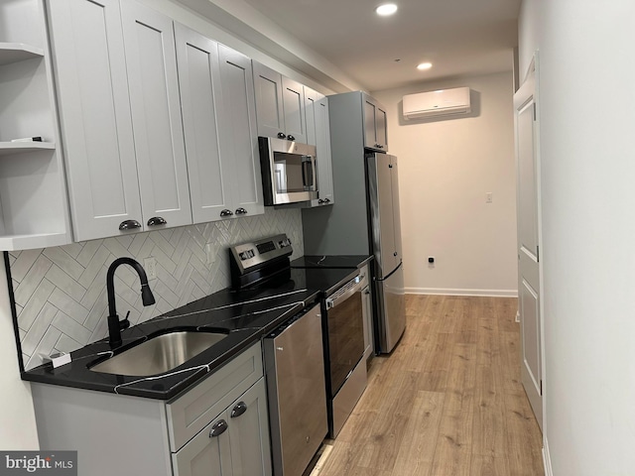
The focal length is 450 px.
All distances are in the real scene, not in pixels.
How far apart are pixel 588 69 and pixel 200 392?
1.49 metres

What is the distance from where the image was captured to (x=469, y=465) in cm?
233

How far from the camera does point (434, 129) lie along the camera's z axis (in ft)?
18.0

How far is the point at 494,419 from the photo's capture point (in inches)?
108

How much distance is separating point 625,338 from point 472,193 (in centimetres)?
479

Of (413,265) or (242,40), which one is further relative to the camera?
(413,265)

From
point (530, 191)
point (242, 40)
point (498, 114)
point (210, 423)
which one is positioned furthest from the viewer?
point (498, 114)

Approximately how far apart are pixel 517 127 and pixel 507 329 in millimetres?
2176

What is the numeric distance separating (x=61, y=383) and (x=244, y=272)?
4.55 ft

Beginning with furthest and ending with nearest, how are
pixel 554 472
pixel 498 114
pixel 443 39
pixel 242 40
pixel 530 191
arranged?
pixel 498 114, pixel 443 39, pixel 242 40, pixel 530 191, pixel 554 472

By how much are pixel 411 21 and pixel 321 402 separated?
8.84 feet

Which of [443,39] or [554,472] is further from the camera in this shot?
[443,39]

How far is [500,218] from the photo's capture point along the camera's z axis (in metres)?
5.32

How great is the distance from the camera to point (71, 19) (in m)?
1.47

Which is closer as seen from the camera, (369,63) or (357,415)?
(357,415)

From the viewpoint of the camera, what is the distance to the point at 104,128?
158 cm

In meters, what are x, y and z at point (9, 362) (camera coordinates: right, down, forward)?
(-1.07, 0.43, 1.54)

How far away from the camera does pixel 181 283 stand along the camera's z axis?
242 cm

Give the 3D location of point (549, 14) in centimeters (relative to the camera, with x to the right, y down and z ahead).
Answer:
(90, -87, 173)

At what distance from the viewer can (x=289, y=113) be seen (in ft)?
9.83

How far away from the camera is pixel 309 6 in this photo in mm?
2861

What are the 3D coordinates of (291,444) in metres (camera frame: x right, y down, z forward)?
(-0.12, 0.97, 2.08)

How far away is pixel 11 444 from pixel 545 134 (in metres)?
2.37
